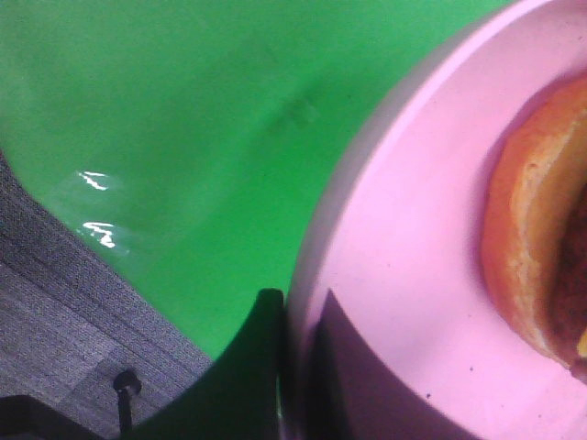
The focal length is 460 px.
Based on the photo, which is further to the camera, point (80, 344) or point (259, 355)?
point (80, 344)

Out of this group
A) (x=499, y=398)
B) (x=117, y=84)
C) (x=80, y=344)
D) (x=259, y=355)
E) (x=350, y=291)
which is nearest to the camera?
(x=259, y=355)

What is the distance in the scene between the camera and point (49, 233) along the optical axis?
939mm

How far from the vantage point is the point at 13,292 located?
3.083 feet

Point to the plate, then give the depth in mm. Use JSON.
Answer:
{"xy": [403, 275], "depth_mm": 134}

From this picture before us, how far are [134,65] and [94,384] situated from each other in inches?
42.00

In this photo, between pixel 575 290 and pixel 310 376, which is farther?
pixel 575 290

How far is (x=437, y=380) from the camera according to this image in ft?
0.483

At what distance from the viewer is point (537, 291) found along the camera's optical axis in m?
0.137

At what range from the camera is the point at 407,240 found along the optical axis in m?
0.132

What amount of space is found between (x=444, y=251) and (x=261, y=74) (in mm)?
132

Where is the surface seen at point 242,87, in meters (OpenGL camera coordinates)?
(-0.025, 0.056, -0.225)

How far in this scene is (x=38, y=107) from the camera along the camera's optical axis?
192mm

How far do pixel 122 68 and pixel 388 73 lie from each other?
0.475 ft

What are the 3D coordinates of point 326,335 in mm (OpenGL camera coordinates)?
(7, -26, -91)

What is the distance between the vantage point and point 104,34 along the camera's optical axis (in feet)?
0.636

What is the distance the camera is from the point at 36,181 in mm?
199

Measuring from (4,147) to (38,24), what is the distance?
52 millimetres
